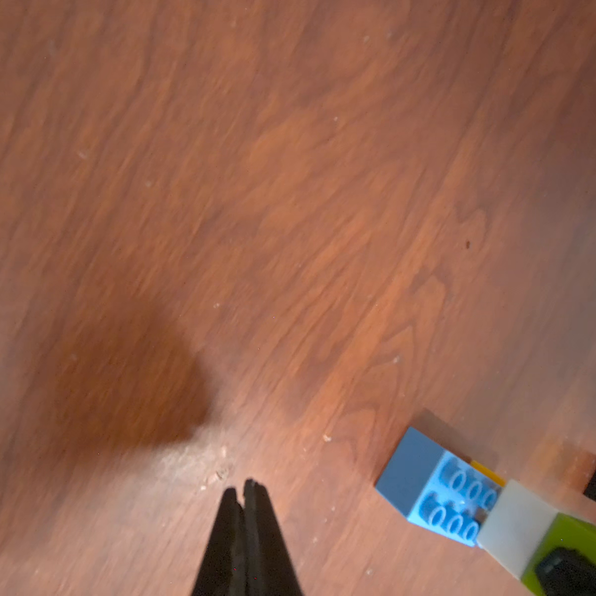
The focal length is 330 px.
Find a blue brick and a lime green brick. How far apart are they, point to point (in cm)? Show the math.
Blue brick: pixel (430, 485), depth: about 13.6 cm
Lime green brick: pixel (569, 532), depth: about 13.2 cm
Difference across the image: about 5.5 cm
Depth difference = 13.6 - 13.2 = 0.4 cm
Straight-line distance = sqrt(difference across the image^2 + depth difference^2) = sqrt(5.5^2 + 0.4^2) = 5.5 cm
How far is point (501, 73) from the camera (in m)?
0.125
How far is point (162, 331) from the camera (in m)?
0.093
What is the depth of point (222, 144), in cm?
8.9
